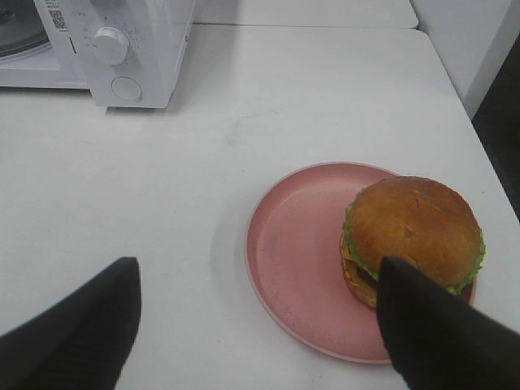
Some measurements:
- where is the burger relative to the camera? answer as x, y, z in millimetres, using x right, y down, z forward.
= (109, 29, 291)
- Determine the vector, in millimetres, from the camera's origin to the round button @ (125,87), with components along x right, y down, z forward.
= (-163, -111, 494)
